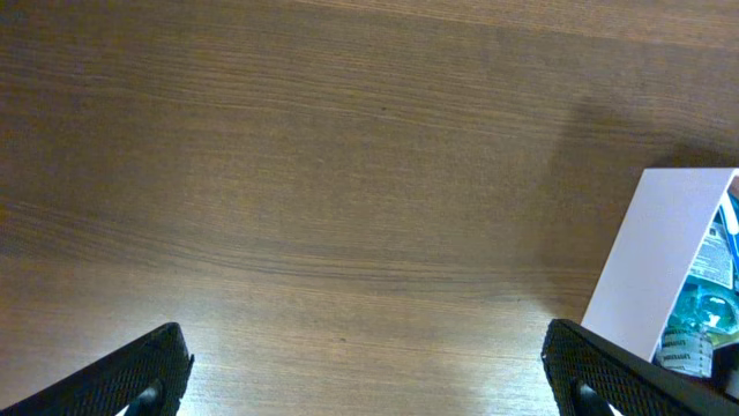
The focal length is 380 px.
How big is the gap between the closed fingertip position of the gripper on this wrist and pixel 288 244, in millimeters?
302

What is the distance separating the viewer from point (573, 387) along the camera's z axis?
0.084 meters

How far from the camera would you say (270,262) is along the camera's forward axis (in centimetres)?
38.6

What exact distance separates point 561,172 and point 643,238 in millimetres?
94

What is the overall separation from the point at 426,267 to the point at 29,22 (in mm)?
461

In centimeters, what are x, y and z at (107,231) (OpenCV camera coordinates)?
(-27.3, 2.3, 38.4)

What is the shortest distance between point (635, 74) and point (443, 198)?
225 millimetres

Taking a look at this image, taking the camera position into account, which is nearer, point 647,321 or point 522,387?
point 647,321

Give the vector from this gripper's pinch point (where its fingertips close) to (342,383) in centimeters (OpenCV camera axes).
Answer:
(-3.1, 15.2, 30.3)

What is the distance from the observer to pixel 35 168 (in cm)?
37.8

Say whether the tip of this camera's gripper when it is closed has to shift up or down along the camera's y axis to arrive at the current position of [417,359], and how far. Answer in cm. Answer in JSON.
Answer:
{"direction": "down", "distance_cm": 12.6}

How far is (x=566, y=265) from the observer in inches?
15.21

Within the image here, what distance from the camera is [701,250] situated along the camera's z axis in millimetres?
326

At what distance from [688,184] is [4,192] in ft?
2.139

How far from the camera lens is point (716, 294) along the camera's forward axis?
1.027 feet

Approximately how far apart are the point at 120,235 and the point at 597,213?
491 millimetres

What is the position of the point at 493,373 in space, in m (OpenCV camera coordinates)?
(0.129, 0.175, 0.398)

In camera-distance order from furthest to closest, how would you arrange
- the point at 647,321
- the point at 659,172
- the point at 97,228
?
1. the point at 97,228
2. the point at 659,172
3. the point at 647,321

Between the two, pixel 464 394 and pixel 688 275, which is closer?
pixel 688 275

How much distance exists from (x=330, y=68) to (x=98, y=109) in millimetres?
237

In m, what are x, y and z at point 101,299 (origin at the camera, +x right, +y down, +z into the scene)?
(-0.286, 0.096, 0.391)

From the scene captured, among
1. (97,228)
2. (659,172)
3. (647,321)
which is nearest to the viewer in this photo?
(647,321)

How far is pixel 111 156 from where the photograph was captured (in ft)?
1.235

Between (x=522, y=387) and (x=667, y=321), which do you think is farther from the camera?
(x=522, y=387)

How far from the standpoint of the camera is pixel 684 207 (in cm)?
31.5

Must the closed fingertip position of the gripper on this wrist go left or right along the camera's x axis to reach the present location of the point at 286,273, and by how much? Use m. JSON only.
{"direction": "left", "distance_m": 0.087}

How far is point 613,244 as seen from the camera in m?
0.384
